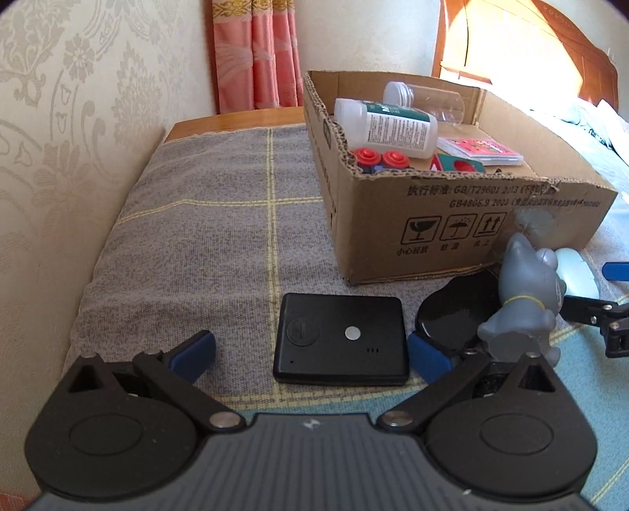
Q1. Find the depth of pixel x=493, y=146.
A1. approximately 25.7cm

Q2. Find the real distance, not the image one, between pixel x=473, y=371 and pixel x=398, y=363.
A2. approximately 6.0cm

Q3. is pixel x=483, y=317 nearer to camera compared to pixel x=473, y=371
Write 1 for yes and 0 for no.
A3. 0

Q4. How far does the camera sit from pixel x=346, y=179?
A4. approximately 12.6cm

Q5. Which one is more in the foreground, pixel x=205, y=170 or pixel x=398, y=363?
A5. pixel x=398, y=363

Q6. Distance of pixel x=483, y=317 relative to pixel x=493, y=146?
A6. approximately 22.1cm

